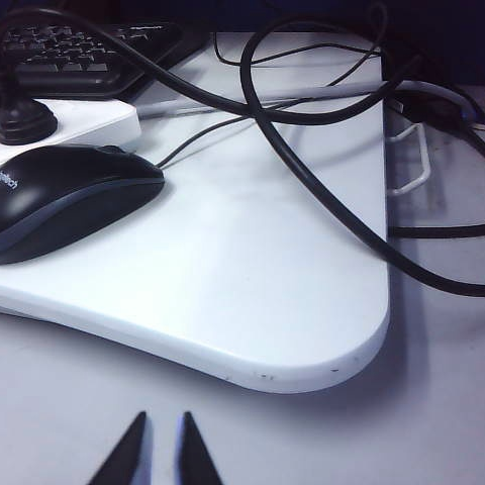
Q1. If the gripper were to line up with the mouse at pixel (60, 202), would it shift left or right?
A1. The mouse at pixel (60, 202)? left.

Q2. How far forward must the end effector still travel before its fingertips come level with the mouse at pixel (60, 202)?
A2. Roughly 0.140 m.

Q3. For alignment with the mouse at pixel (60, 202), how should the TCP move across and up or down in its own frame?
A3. Shift 0.067 m left and 0.021 m down.

